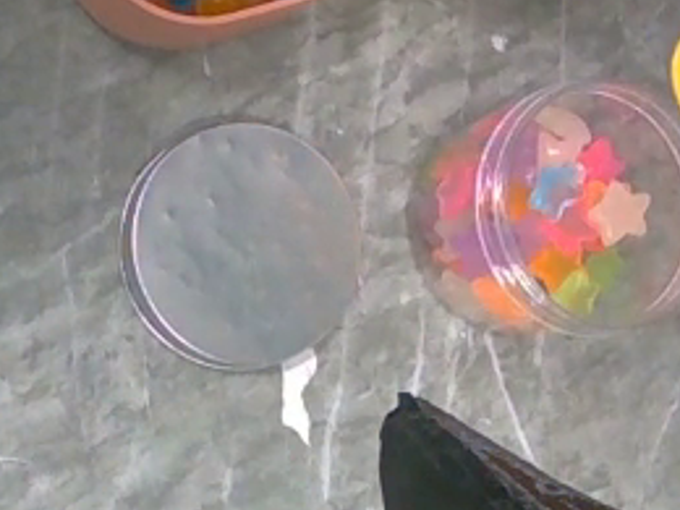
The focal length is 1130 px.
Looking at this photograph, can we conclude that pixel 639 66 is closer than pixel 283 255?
No

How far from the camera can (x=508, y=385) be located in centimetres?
43.4

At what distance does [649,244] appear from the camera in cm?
39.6

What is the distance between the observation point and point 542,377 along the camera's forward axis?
17.35 inches

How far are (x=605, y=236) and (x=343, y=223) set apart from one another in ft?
0.272

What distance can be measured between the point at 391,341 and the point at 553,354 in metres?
0.067

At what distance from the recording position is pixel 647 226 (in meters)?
0.394

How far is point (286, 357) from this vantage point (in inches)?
15.11

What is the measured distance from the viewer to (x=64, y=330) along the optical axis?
364mm

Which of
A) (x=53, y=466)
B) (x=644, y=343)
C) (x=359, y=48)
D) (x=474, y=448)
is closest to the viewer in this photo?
(x=474, y=448)

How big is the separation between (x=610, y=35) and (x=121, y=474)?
255 millimetres

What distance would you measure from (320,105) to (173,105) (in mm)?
55

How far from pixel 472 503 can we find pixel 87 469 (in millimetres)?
270

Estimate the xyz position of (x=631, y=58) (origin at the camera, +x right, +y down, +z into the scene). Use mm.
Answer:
(110, -76, 471)

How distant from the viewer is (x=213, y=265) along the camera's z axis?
37.2cm

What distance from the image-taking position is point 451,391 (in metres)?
0.424

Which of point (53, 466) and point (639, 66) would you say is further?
point (639, 66)

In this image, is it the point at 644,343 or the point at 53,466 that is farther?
the point at 644,343

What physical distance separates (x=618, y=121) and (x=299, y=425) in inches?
5.69

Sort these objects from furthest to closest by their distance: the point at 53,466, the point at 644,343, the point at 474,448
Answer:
the point at 644,343 > the point at 53,466 > the point at 474,448

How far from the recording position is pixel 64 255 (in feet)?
1.200

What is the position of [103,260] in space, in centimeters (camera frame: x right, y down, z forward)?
(-7.9, 0.2, 37.1)

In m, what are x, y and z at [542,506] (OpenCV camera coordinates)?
(0.018, 0.023, 0.107)
